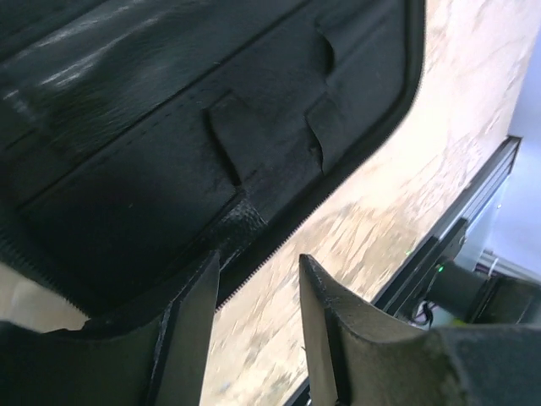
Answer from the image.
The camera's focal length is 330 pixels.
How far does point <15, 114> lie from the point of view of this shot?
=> ~0.085 m
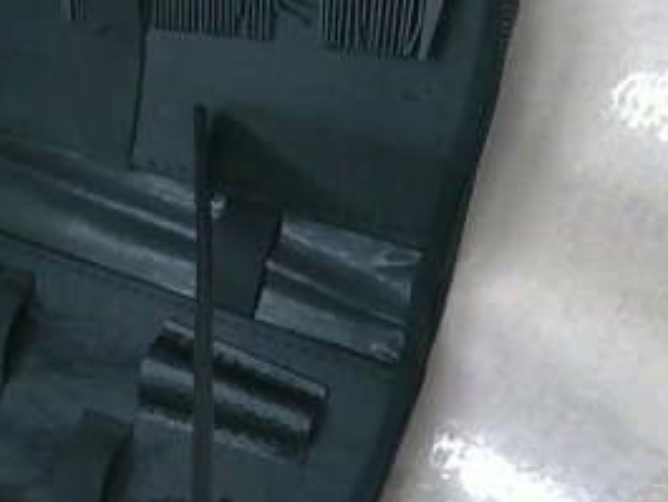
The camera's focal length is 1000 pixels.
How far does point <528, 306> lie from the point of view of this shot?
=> ~0.263 m
